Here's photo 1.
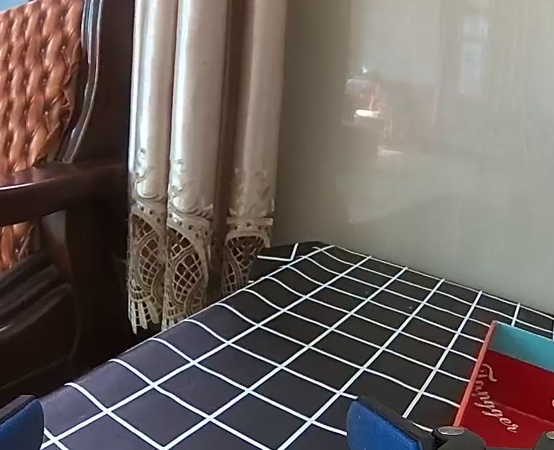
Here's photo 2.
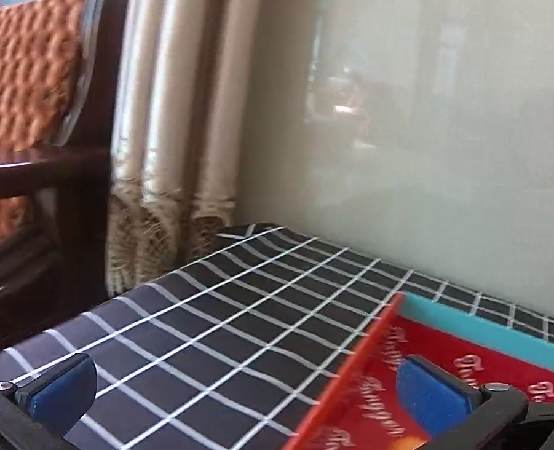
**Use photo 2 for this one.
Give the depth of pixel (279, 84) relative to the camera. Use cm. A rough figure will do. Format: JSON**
{"value_cm": 65}

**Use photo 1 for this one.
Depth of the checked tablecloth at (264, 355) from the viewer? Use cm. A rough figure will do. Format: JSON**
{"value_cm": 34}

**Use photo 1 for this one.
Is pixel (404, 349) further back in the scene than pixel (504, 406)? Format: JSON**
{"value": true}

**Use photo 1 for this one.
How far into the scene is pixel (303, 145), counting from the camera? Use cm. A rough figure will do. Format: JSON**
{"value_cm": 64}

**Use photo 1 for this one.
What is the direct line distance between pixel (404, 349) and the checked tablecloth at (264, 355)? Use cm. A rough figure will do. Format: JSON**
{"value_cm": 11}

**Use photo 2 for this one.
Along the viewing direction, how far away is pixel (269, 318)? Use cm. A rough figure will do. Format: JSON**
{"value_cm": 39}

